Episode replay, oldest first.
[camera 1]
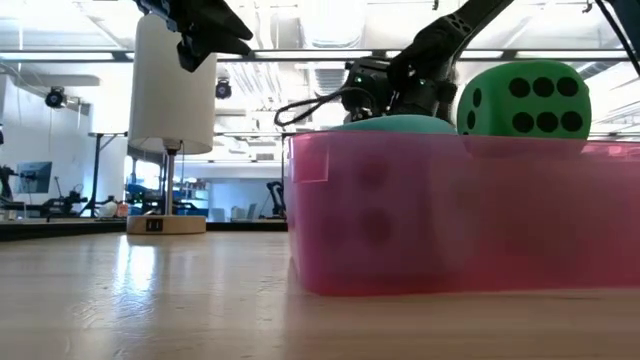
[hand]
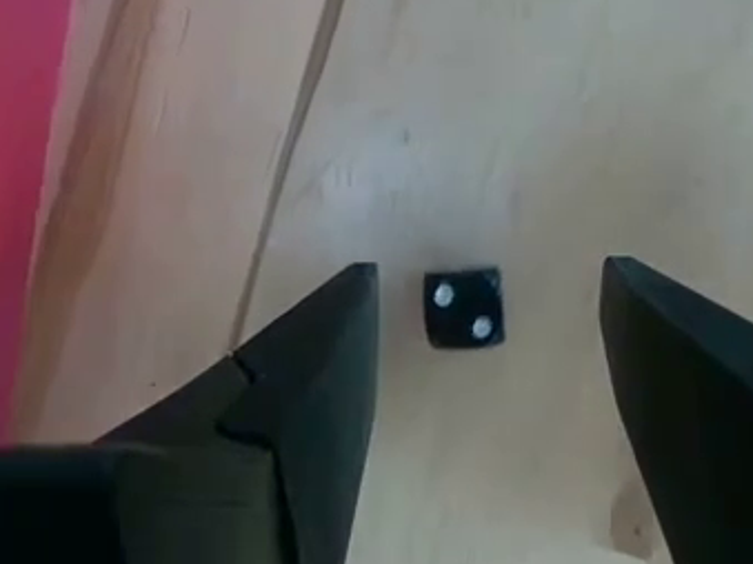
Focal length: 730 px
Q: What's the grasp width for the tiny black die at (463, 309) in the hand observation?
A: Around 0.5 in
